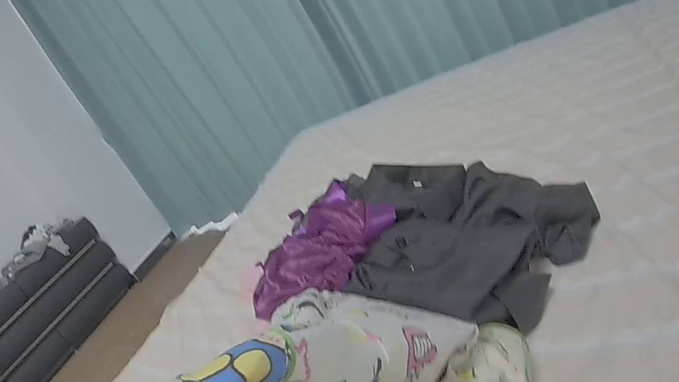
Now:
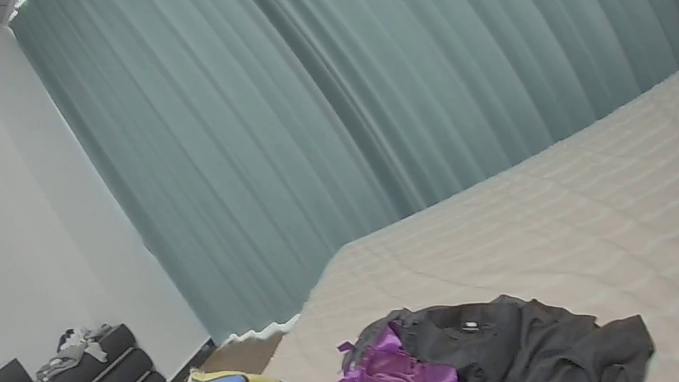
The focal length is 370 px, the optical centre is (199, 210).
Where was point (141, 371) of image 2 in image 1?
[103, 263]
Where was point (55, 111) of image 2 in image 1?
[7, 2]
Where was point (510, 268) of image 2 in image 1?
[459, 145]
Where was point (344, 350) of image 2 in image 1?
[294, 218]
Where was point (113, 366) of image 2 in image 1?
[76, 259]
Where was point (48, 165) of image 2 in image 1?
[1, 59]
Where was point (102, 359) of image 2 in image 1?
[65, 252]
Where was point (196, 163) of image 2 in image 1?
[155, 50]
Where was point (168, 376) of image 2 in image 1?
[131, 268]
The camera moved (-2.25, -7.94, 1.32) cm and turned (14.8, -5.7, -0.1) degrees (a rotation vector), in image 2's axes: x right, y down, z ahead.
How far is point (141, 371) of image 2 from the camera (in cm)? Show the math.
Match in image 1: (103, 263)
Lens distortion: too large to triangulate
Depth ≈ 211.1 cm
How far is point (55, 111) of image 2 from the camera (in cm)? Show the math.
Match in image 1: (7, 2)
Lens distortion: too large to triangulate
Depth ≈ 248.1 cm
